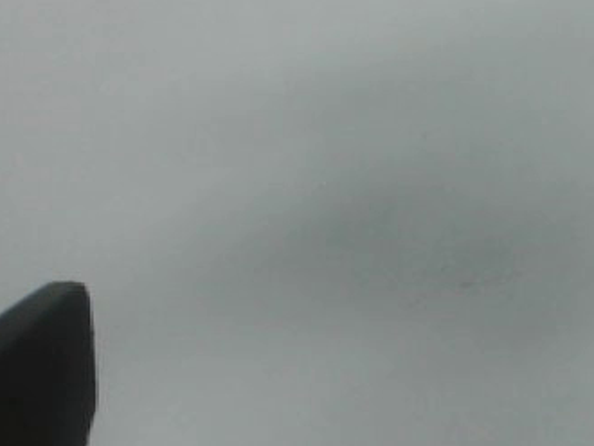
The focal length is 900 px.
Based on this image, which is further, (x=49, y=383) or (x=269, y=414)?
(x=269, y=414)

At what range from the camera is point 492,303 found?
0.33 metres

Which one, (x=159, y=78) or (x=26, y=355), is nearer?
(x=26, y=355)

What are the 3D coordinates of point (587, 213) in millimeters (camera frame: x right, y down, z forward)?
(105, -3, 319)

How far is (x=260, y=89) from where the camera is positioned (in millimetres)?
293

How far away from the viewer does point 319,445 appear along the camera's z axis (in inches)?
13.30

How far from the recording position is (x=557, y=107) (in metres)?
0.30

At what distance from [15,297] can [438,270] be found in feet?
0.46

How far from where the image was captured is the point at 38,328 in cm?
10.6

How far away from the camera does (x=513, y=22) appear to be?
293 mm

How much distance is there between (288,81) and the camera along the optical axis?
0.29 meters

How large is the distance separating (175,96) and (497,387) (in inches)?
6.27

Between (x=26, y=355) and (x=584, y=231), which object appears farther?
(x=584, y=231)

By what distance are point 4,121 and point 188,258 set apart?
72 millimetres

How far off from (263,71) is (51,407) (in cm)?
19.5

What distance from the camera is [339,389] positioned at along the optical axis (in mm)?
331

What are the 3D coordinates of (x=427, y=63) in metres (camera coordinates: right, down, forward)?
(0.043, -0.053, 0.295)

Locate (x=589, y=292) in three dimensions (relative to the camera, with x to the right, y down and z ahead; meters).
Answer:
(0.108, 0.026, 0.329)

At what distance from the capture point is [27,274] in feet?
1.01

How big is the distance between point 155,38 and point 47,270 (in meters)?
0.08

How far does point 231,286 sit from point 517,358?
10.9cm
